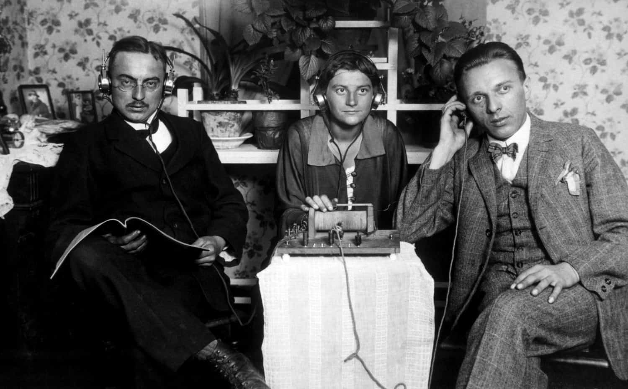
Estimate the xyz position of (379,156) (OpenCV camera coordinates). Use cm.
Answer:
(32, -19, 281)

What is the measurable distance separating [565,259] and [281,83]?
6.71ft

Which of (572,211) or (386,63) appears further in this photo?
(386,63)

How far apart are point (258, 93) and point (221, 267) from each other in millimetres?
1396

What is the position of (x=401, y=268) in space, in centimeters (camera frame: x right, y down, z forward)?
(27, 23, 180)

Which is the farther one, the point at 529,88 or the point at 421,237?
the point at 529,88

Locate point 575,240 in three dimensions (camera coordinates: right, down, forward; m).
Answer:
(0.98, 0.17, 2.18)

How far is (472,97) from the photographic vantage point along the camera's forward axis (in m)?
2.35

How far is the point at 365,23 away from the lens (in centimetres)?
304

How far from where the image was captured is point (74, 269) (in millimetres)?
2229

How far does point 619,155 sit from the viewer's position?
357 centimetres

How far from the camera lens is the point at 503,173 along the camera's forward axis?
2365 millimetres

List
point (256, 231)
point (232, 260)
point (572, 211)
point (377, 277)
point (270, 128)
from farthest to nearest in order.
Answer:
point (256, 231)
point (270, 128)
point (232, 260)
point (572, 211)
point (377, 277)

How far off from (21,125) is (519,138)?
244 centimetres

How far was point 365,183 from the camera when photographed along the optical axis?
2803 mm

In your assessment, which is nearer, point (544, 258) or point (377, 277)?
point (377, 277)

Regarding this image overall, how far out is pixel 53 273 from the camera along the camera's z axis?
219 cm

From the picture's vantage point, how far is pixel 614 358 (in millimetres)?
2051

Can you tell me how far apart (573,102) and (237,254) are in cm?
226

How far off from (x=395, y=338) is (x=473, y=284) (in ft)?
2.19

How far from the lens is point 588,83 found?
3.48m

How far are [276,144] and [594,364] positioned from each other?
1.93 metres

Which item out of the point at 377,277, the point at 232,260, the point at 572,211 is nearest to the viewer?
the point at 377,277
